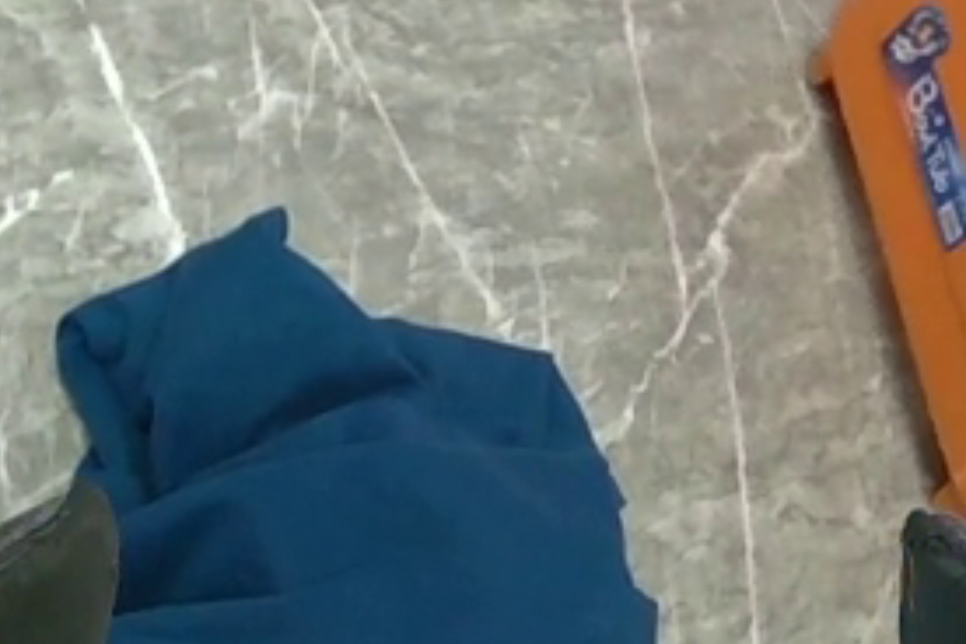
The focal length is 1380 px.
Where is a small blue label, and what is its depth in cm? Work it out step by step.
Pixel: (922, 40)
Opposite edges: (911, 14), (957, 248)
Size in pixels = sqrt((957 - 911)^2 + (248 - 14)^2) = 238 px
True size: about 11.6 cm
Distance = focal length * true size / size in pixels = 1380 * 11.6 / 238 = 67.3 cm
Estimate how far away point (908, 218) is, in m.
0.65
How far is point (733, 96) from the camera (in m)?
0.70
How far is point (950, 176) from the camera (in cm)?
61.9
